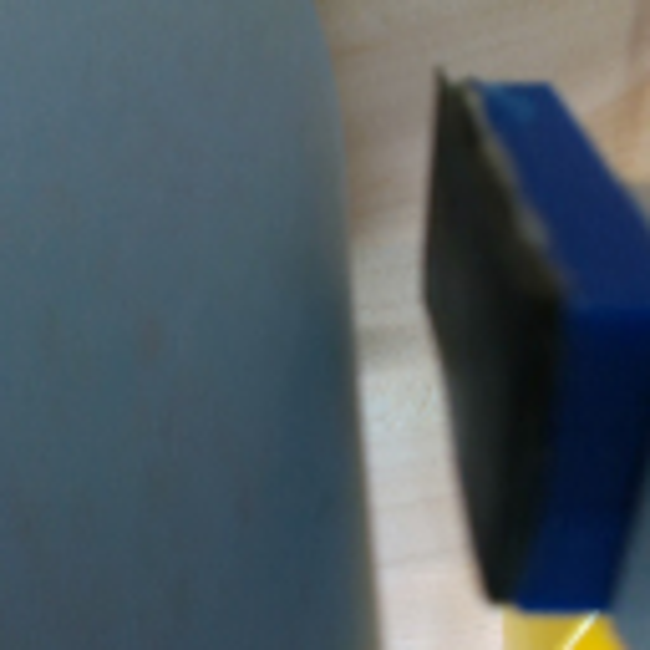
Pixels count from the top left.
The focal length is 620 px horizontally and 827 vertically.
In this image, the depth of the spot at <378, 83> is roughly 11.5 cm.
Between the spot at <444, 571> and the spot at <505, 63>, the object deeper in the scene is the spot at <444, 571>.
The distance separating the spot at <398, 134> and the spot at <403, 591> is roughly 9.6 cm.
In the comparison between the spot at <596, 83> and the spot at <403, 591>, the closer to the camera is the spot at <596, 83>.
